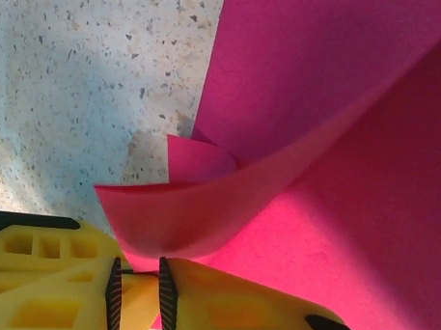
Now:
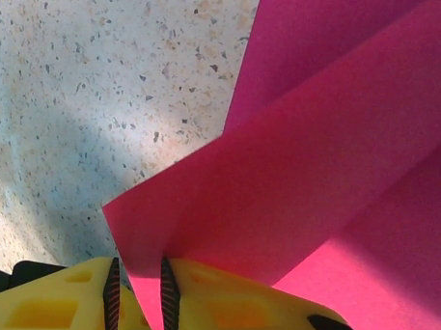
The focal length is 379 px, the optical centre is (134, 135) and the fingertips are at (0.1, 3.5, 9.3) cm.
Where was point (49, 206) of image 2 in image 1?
[43, 176]
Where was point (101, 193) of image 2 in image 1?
[92, 157]
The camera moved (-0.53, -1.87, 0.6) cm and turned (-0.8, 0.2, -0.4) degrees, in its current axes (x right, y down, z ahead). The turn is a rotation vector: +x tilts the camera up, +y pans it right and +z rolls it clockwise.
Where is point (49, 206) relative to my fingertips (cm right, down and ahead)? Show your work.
Same point in image 1: (43, 176)
Lens distortion: small
With the camera's turn undone = (43, 176) rotated by (0.8, -0.2, 0.4) degrees = (41, 170)
Disparity in y = 170 − 206 = -36 px
Pixels from centre = 170 − 135 = 35 px
Depth = (focal length × move down − pixels from centre × move ahead) ÷ disparity = (379 × (-1.87) − 35 × 0.6) ÷ (-36) = (-708.73 − 21) ÷ (-36) = -729.73 ÷ (-36) = 20.3 cm
Right of the camera = (x − centre x) × depth ÷ focal length = (49 − 134) × 20.3 ÷ 379 = -4.6 cm
Down from the camera = (y − centre y) × depth ÷ focal length = (206 − 135) × 20.3 ÷ 379 = 3.8 cm
From the fingertips = (right, down, depth) − fingertips = (-4.6, 3.8, 20.3) − (0.1, 3.5, 9.3) = (-4.7, 0.3, 11.0) cm
Is that point where the fingertips would close? no
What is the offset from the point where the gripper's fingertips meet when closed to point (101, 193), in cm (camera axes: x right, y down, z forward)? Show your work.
Same point in image 1: (92, 157)
Lens distortion: small
With the camera's turn undone = (92, 157) rotated by (0.8, -0.2, 0.4) degrees = (91, 151)
Disparity in y = 151 − 193 = -42 px
Pixels from centre = 151 − 135 = 16 px
Depth = (focal length × move down − pixels from centre × move ahead) ÷ disparity = (379 × (-1.87) − 16 × 0.6) ÷ (-42) = (-708.73 − 9.6) ÷ (-42) = -718.33 ÷ (-42) = 17.1 cm
Right of the camera = (x − centre x) × depth ÷ focal length = (101 − 134) × 17.1 ÷ 379 = -1.5 cm
Down from the camera = (y − centre y) × depth ÷ focal length = (193 − 135) × 17.1 ÷ 379 = 2.6 cm
From the fingertips = (right, down, depth) − fingertips = (-1.5, 2.6, 17.1) − (0.1, 3.5, 9.3) = (-1.6, -0.9, 7.8) cm
Is that point where the fingertips would close? no
